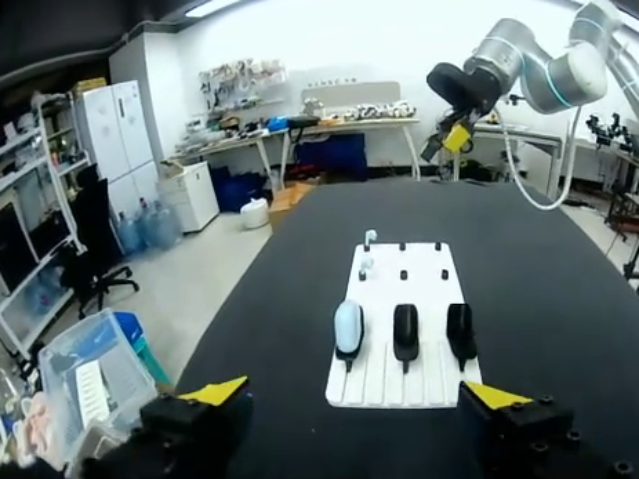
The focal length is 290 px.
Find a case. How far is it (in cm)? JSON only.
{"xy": [349, 329], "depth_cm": 28.3}
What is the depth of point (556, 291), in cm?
36.8
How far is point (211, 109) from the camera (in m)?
2.832
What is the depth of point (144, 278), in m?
1.973
